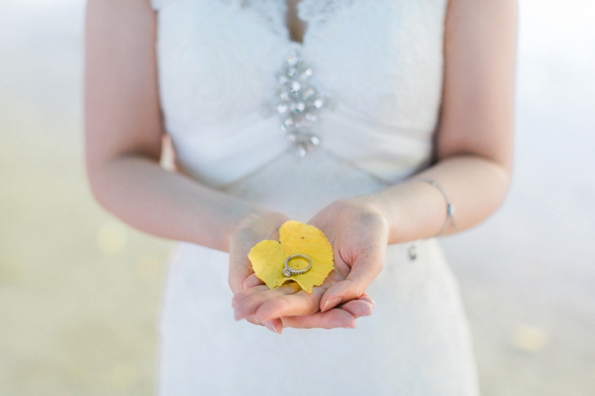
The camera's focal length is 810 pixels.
From the image, the width of the crystal embellishment is estimated at 0.056 m.
From the image, the width of the yellow leaf is estimated at 0.065 m.
The length of the crystal embellishment is about 0.097 m.
The photo places the silver chain bracelet at a depth of 0.720 m.
